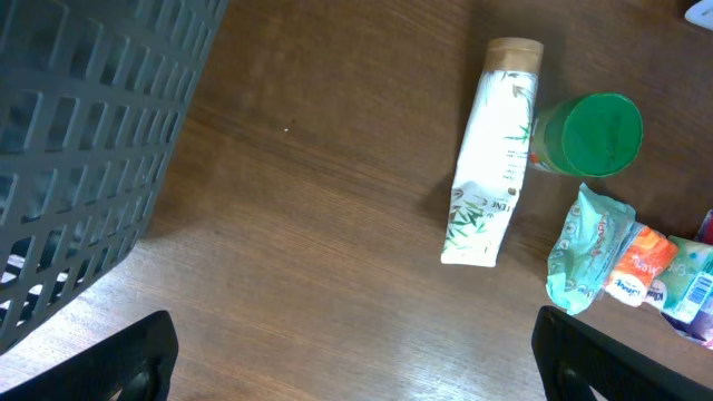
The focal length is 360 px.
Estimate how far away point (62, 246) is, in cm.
20.7
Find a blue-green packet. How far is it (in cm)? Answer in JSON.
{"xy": [599, 217], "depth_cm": 33.6}
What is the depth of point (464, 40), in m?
0.35
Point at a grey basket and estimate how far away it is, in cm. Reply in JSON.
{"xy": [103, 57], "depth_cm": 17.0}
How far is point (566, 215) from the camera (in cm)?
37.7
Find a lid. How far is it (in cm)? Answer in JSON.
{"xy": [603, 134], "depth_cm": 28.1}
